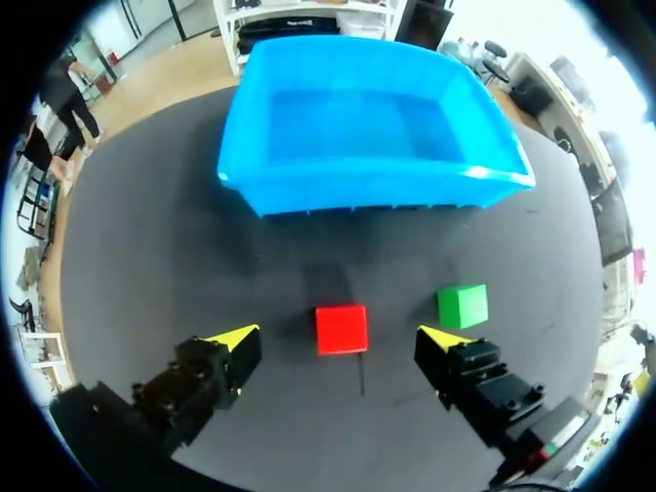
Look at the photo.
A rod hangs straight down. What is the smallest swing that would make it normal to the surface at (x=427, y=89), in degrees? approximately 87 deg
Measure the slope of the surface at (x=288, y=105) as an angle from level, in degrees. approximately 4 deg
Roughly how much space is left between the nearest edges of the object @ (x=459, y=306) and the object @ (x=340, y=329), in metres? approximately 0.066m
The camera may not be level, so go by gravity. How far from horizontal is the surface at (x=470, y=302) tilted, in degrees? approximately 1 deg
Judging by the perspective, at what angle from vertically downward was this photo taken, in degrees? approximately 13 deg
